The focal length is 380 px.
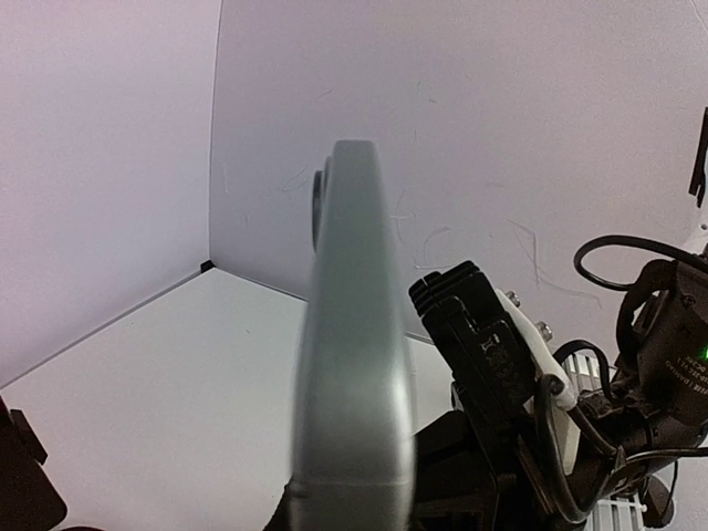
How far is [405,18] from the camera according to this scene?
0.496 metres

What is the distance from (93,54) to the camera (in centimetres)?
40.4

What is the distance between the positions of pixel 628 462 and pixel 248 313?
593 millimetres

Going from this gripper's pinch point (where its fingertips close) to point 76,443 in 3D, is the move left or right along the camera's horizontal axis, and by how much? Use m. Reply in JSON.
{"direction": "left", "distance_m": 0.312}

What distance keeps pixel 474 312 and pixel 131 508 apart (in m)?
0.384

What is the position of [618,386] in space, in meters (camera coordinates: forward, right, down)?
(0.149, 0.140, 0.065)

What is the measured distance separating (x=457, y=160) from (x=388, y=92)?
0.152m

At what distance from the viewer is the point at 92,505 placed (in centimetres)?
26.5

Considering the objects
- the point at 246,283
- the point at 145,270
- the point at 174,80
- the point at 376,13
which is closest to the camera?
the point at 376,13

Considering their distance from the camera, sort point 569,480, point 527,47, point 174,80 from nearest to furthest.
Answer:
1. point 569,480
2. point 527,47
3. point 174,80

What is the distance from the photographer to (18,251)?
0.382m

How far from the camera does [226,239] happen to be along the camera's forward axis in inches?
30.42

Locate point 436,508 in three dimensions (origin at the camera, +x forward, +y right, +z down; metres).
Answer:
(0.127, 0.038, 0.102)

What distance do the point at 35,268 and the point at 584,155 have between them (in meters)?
0.818

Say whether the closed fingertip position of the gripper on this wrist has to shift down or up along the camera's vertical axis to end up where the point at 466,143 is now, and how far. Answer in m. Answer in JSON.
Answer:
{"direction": "up", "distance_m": 0.228}

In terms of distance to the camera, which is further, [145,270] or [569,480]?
[145,270]

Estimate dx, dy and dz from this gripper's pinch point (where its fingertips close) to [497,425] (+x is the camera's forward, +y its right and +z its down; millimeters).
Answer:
(28, 57, 8)

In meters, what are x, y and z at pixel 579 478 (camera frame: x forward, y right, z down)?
(0.116, 0.097, 0.090)

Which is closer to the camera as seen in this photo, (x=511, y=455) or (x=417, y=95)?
(x=511, y=455)

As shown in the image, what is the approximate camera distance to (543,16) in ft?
1.364

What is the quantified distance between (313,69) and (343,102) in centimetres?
8.1

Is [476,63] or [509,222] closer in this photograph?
[476,63]

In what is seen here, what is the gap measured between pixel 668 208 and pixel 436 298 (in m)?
0.575

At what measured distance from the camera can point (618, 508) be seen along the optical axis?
29.2 centimetres

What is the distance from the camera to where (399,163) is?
58.2 centimetres

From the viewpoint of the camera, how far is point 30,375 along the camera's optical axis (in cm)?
39.2

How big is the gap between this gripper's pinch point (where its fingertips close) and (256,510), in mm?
306
